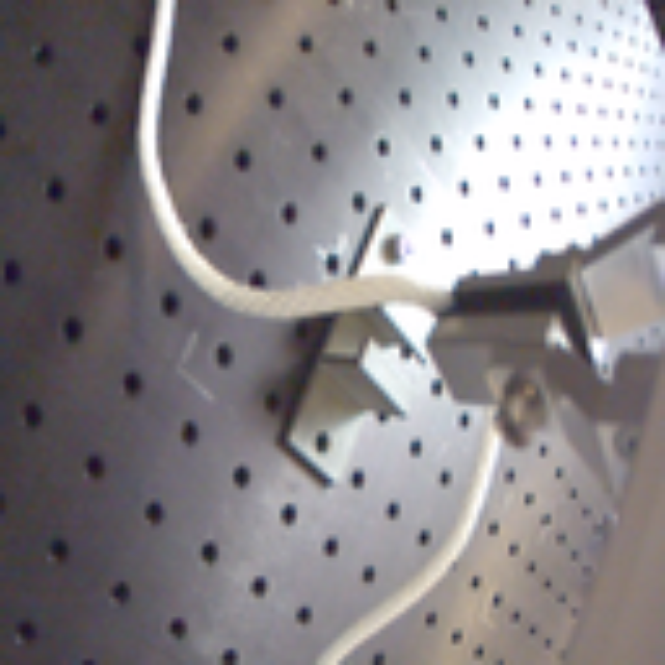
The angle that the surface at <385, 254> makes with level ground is 5 degrees.
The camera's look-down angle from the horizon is 54 degrees.
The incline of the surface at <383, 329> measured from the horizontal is 87 degrees.
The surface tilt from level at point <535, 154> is 0 degrees.
